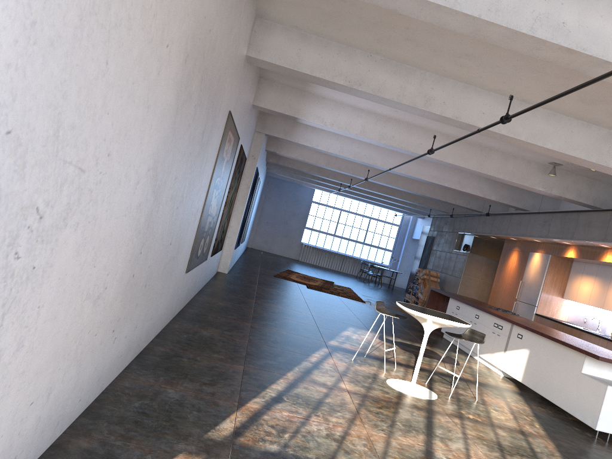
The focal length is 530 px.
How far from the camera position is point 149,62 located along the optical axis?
280cm

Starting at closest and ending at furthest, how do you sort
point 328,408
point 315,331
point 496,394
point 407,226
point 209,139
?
1. point 328,408
2. point 209,139
3. point 496,394
4. point 315,331
5. point 407,226

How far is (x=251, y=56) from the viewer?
22.3ft

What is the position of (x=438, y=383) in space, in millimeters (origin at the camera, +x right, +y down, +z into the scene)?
(1461, 1888, 6991)

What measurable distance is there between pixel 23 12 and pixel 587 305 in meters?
12.4

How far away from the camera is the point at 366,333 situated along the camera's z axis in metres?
9.46

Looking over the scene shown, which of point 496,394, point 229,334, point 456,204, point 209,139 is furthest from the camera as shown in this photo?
point 456,204

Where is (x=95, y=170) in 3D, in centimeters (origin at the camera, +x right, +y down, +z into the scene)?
(-107, -32, 242)

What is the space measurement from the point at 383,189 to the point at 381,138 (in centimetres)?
884

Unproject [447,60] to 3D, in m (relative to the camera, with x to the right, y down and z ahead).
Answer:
(1.46, -2.22, 6.51)

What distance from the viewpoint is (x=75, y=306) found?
267 cm

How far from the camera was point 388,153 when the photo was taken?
42.4 feet

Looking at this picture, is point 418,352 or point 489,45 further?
point 418,352

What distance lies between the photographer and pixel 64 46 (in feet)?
5.89

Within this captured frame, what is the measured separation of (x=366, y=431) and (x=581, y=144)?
523 cm

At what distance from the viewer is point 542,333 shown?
7715 millimetres

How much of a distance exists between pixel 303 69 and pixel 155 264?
360 cm

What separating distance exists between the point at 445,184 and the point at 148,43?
11122 millimetres

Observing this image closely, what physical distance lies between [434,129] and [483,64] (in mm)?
3639

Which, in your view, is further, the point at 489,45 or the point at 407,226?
the point at 407,226

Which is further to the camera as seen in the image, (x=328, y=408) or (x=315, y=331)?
(x=315, y=331)

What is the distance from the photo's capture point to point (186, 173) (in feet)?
15.8

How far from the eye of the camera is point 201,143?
17.0 feet
